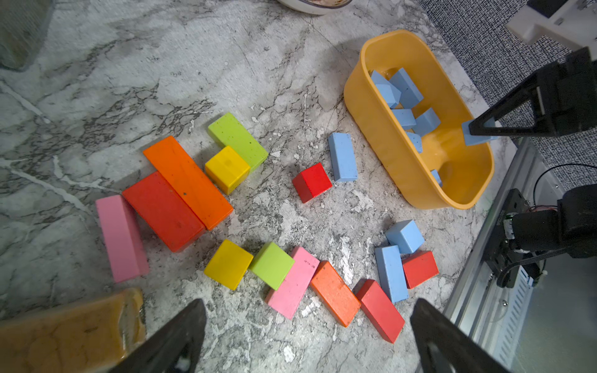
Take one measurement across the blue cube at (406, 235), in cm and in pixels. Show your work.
Actual span: about 3.7 cm
Endpoints: (392, 244), (418, 229)
Apparent span = sqrt((418 - 392)^2 + (244 - 229)^2) = 30 px
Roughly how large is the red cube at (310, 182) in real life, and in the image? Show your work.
Actual span: about 3.7 cm
Endpoints: (297, 190), (327, 174)
Apparent span = sqrt((327 - 297)^2 + (190 - 174)^2) = 34 px
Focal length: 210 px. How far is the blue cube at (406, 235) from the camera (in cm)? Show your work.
Depth = focal length * actual span / apparent span = 210 * 3.7 / 30 = 25.9 cm
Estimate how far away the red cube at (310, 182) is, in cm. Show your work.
Depth = focal length * actual span / apparent span = 210 * 3.7 / 34 = 22.9 cm
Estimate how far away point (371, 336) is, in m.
0.236
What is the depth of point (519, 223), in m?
0.355
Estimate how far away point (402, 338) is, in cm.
25.1
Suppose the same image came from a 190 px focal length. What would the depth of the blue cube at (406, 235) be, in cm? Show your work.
Depth = focal length * actual span / apparent span = 190 * 3.7 / 30 = 23.4 cm
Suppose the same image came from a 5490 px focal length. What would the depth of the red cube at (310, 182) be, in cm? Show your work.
Depth = focal length * actual span / apparent span = 5490 * 3.7 / 34 = 597.4 cm
